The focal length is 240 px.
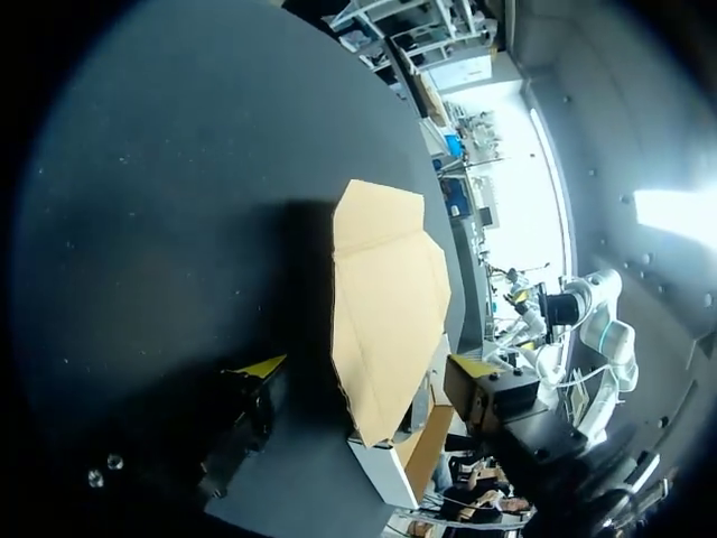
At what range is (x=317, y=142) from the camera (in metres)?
0.18

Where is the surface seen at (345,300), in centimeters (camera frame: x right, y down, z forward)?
(-1.2, 1.2, 12.2)

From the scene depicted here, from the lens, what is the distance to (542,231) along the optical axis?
355.8 cm

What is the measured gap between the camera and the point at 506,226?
3.91 meters

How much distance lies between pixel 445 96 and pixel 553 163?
235.1 cm

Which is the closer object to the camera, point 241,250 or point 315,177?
point 241,250

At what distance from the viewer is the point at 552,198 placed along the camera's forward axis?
329.9cm

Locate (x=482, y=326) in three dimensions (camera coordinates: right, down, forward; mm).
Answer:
(657, 287, 1233)

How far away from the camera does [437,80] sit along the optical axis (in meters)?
2.67

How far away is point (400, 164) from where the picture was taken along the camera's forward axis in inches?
14.41

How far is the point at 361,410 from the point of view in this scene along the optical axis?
0.12 metres

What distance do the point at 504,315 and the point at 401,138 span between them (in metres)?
4.37

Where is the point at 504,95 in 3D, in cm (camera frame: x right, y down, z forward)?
(270.7, -361.0, 304.5)

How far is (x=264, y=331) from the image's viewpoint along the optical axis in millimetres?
120

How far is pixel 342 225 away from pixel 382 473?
20.1 centimetres

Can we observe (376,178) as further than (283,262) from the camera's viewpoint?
Yes

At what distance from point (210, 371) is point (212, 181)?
3.85 inches

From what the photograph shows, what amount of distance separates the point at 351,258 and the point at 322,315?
0.05m

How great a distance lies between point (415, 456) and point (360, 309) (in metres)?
0.26

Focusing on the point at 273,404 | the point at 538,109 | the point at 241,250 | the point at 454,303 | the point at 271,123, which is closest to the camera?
the point at 273,404

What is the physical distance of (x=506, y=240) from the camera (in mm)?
3952

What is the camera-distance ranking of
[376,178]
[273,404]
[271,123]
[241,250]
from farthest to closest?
[376,178] → [271,123] → [241,250] → [273,404]

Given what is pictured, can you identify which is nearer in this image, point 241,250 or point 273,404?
point 273,404
